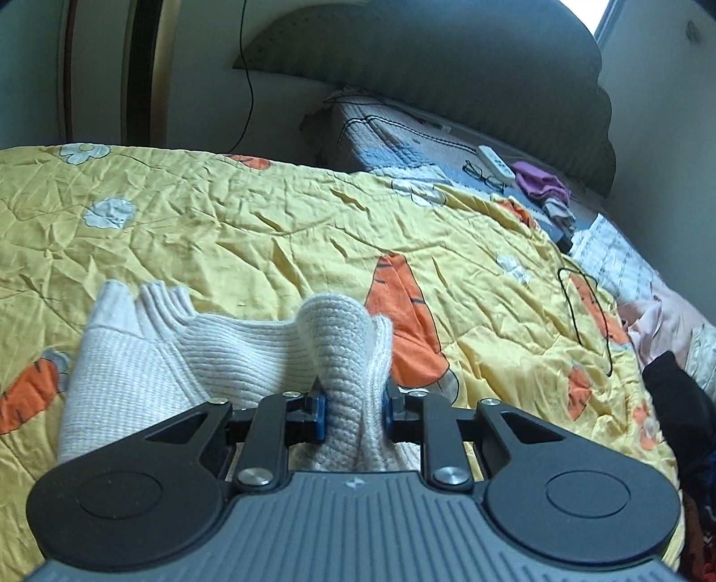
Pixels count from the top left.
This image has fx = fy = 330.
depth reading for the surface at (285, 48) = 922 mm
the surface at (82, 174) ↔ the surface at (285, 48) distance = 915 mm
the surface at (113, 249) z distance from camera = 287 mm
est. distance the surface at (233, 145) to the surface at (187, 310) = 1119 mm
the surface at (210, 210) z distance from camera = 377 mm
